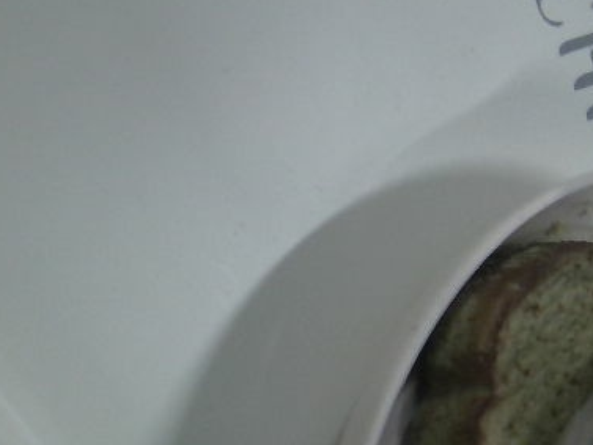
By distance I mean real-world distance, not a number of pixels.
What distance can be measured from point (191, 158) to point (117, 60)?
0.02m

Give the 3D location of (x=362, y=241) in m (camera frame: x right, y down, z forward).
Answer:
(0.015, 0.004, 0.172)

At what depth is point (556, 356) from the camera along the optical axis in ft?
0.49

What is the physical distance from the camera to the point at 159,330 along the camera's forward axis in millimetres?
143

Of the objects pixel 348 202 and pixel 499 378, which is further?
pixel 348 202

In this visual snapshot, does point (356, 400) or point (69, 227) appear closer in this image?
point (69, 227)

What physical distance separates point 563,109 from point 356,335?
0.10 meters

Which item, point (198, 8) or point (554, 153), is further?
point (554, 153)

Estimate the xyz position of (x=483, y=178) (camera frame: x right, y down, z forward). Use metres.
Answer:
(0.049, -0.012, 0.195)

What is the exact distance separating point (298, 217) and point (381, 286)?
0.03 metres

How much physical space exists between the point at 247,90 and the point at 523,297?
2.82 inches

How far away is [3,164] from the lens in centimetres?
12.8

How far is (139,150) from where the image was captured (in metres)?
0.14

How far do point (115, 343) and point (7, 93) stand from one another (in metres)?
0.05

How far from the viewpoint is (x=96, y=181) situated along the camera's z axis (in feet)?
0.45

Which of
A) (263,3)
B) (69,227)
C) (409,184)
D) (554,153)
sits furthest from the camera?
(554,153)

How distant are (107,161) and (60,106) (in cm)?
1.3

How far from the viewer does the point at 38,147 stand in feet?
0.43

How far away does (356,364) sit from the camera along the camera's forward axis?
170mm

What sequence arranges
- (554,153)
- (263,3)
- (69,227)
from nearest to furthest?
(69,227) < (263,3) < (554,153)

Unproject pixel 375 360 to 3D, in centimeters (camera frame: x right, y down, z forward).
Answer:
(1.9, 3.3, 17.3)

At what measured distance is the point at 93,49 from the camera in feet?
0.45

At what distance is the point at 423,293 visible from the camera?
178mm
